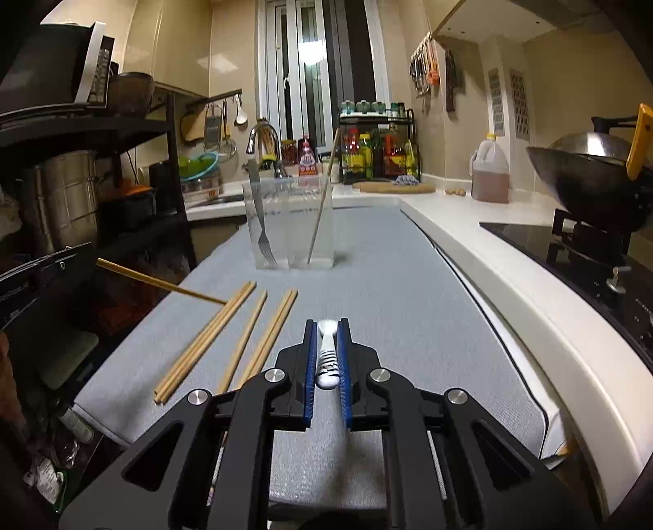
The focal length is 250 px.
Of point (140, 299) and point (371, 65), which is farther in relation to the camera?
point (371, 65)

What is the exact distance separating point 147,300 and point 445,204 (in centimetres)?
101.5

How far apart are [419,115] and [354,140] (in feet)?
1.20

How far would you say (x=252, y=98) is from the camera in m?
1.18

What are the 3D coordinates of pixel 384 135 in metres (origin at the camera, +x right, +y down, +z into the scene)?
(0.305, -0.688, 1.163)

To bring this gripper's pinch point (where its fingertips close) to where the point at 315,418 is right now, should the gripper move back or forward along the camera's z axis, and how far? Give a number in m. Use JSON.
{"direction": "forward", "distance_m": 0.041}

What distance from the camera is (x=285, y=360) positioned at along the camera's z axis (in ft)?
0.30

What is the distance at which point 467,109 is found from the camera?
2.411 feet

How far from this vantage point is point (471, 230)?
16.05 inches

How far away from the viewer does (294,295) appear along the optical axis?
34.4 cm

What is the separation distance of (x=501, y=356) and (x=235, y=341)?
0.945 ft

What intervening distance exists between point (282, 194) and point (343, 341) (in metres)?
0.33

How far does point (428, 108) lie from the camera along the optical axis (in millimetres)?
897

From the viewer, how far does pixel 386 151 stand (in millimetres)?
1135

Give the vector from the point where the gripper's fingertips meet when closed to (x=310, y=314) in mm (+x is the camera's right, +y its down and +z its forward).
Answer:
(-21, 23, 176)

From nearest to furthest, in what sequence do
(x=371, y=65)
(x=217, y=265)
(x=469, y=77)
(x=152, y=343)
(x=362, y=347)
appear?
(x=362, y=347) → (x=152, y=343) → (x=217, y=265) → (x=469, y=77) → (x=371, y=65)

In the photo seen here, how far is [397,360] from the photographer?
222mm

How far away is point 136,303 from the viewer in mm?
679

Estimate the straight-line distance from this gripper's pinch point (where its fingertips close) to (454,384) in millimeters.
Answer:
141

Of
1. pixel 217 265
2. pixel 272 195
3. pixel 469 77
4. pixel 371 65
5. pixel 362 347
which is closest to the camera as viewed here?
pixel 362 347

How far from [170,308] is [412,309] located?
1.139 feet

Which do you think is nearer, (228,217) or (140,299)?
(140,299)

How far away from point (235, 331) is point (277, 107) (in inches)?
58.77

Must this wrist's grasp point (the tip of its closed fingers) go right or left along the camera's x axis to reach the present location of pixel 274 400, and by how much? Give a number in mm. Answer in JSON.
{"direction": "left", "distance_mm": 18}

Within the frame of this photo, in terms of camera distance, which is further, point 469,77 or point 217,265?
point 469,77

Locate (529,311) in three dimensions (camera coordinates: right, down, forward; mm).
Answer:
(198, 44, 182)

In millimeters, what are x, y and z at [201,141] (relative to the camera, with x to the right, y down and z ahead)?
(-783, -786, 1280)
